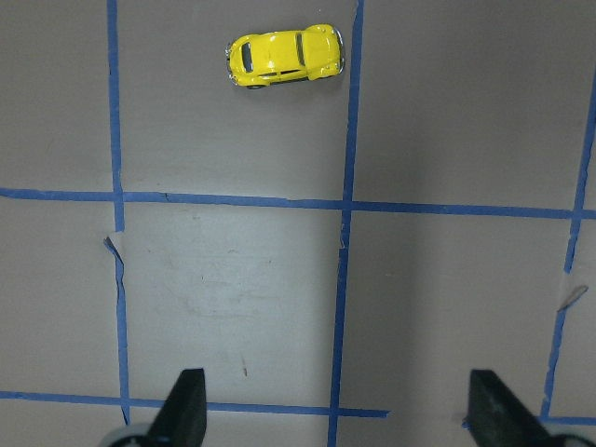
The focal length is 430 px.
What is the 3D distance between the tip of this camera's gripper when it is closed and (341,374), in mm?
346

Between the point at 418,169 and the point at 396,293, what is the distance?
13.6 centimetres

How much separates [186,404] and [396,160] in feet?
1.19

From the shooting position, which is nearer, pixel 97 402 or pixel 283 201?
pixel 283 201

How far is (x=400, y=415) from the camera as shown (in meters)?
0.49

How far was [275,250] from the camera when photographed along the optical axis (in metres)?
0.46

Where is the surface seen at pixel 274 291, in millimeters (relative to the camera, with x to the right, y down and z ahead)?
(-30, 74, 468)

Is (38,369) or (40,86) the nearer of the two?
(40,86)

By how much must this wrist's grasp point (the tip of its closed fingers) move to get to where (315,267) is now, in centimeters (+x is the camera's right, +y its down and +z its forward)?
(0.2, -1.0, 30.3)

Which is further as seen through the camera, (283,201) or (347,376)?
(347,376)

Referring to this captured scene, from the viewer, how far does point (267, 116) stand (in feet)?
1.43

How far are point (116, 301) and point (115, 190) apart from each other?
12.2 centimetres

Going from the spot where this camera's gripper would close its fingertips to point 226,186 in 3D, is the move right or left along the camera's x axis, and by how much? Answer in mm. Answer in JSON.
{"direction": "left", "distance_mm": 90}

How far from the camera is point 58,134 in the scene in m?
0.44

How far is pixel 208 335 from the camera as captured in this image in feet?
1.57

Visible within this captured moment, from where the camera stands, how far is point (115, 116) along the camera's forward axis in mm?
436

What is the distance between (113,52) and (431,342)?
0.45 m

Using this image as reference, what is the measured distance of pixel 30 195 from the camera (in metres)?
0.45

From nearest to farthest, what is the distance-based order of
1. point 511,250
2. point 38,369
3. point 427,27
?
point 427,27, point 511,250, point 38,369

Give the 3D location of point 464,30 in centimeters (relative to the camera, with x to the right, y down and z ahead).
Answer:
(15.8, -18.8, 41.9)

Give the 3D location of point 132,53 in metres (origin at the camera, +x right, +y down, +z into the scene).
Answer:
(-0.168, -0.167, 0.425)

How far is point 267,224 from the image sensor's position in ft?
1.49

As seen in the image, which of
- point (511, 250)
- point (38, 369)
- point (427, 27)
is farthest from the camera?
point (38, 369)

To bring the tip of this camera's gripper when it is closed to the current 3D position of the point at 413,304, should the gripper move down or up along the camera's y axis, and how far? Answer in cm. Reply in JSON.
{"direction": "down", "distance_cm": 3.1}

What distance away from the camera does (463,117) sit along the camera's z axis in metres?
0.43

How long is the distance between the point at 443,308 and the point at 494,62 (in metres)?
0.26

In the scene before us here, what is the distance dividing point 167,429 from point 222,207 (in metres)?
0.35
